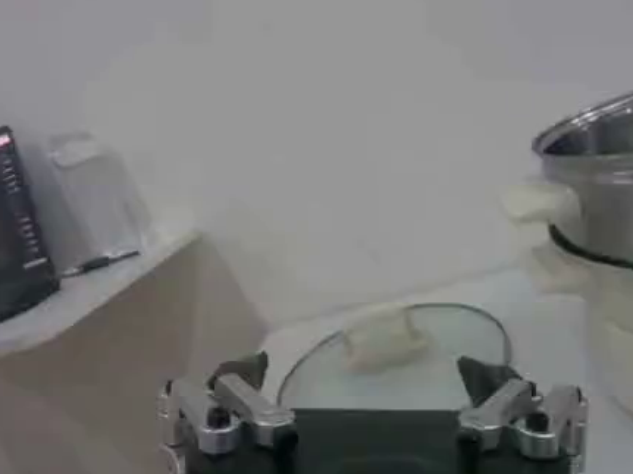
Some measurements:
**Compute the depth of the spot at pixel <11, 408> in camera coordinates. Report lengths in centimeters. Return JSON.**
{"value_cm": 106.4}

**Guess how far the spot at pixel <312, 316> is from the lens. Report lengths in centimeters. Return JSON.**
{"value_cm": 83.0}

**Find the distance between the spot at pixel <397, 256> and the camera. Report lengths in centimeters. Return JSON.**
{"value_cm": 75.9}

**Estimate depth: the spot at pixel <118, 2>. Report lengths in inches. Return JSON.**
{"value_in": 29.1}

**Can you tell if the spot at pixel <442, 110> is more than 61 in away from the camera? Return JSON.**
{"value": false}

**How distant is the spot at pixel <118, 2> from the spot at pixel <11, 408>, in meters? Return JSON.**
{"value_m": 0.869}

